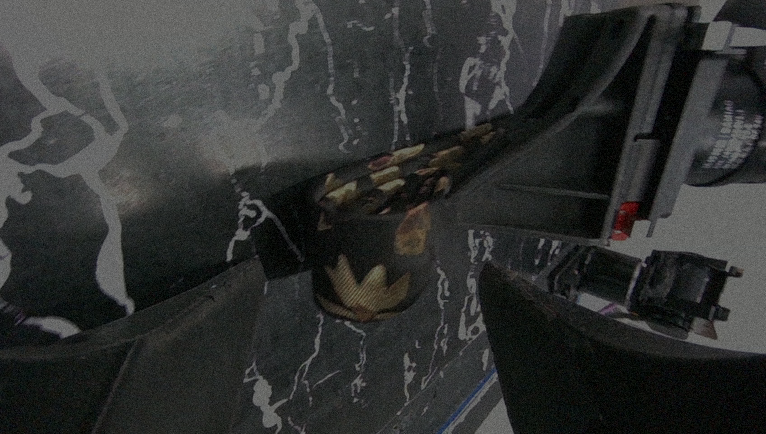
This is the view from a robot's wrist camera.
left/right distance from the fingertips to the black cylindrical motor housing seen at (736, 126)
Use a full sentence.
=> For the fingers to line up with the black cylindrical motor housing seen at (736, 126), the hand should shift 156 mm to the right.
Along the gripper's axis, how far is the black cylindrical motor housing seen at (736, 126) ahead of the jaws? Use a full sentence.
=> Looking down the gripper's axis, the fingertips are behind the black cylindrical motor housing seen at (736, 126) by 54 mm.
